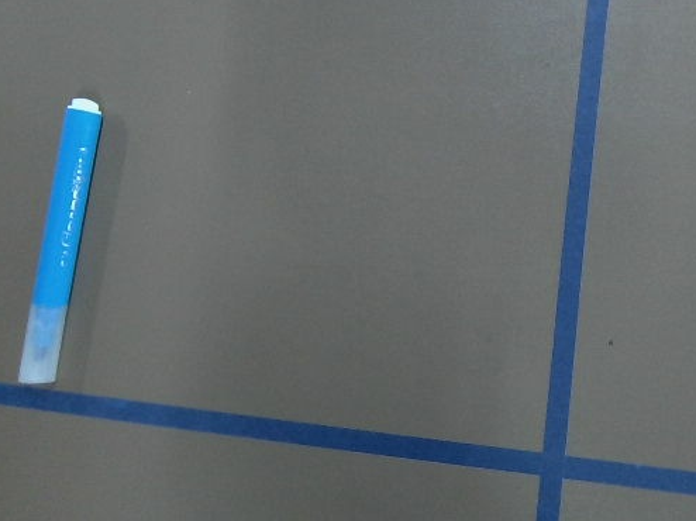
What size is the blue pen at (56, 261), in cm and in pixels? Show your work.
Actual size ≈ 13.7 cm
Opposite edges: (35, 382), (86, 99)
Size in pixels = sqrt((86 - 35)^2 + (382 - 99)^2) = 288 px
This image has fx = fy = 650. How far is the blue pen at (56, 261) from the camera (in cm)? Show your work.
Distance from the camera = focal length * actual size / size in pixels = 650 * 13.7 / 288 = 30.9 cm
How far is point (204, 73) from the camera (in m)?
0.324
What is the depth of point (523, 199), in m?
0.311
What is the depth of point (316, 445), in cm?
30.2
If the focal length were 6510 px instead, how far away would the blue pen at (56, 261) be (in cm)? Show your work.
Distance from the camera = focal length * actual size / size in pixels = 6510 * 13.7 / 288 = 309.7 cm
